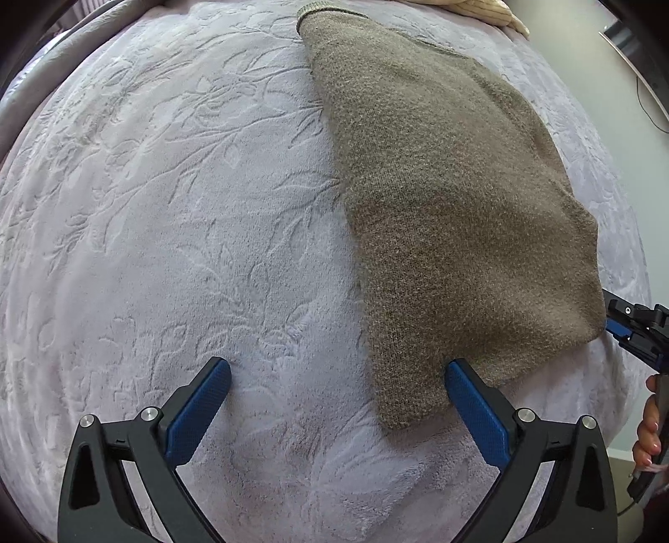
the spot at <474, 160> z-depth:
4.3 inches
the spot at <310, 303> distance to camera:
5.0 inches
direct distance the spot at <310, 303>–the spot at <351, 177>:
2.5 inches
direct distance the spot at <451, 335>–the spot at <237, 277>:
4.2 inches
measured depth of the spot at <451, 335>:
4.2 inches
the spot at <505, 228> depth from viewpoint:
4.5 inches
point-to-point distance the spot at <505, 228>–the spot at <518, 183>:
1.6 inches
